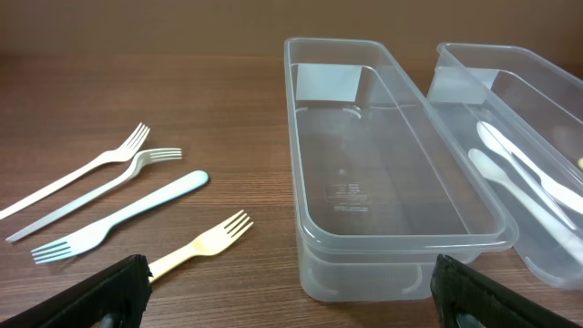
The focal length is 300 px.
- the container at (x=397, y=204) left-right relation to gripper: right
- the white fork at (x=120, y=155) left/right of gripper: left
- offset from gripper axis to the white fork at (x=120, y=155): 0.198 metres left / 0.066 metres down
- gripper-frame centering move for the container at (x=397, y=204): 0.111 metres right / 0.103 metres down
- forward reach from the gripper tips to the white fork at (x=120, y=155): 0.237 metres
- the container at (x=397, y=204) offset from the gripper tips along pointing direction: 0.192 metres
